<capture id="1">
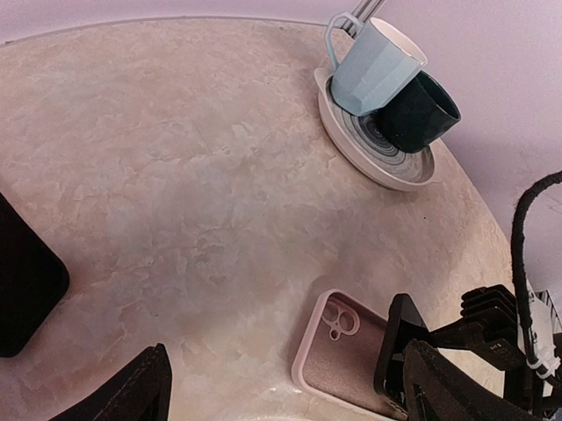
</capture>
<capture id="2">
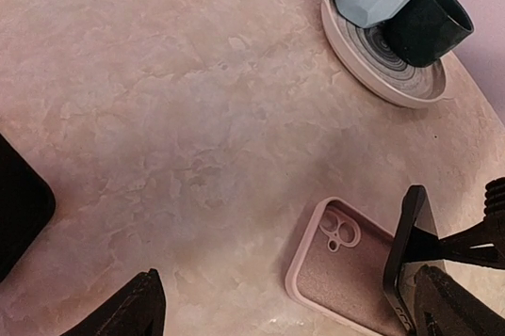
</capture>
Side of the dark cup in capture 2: right.
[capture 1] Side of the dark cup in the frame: right.
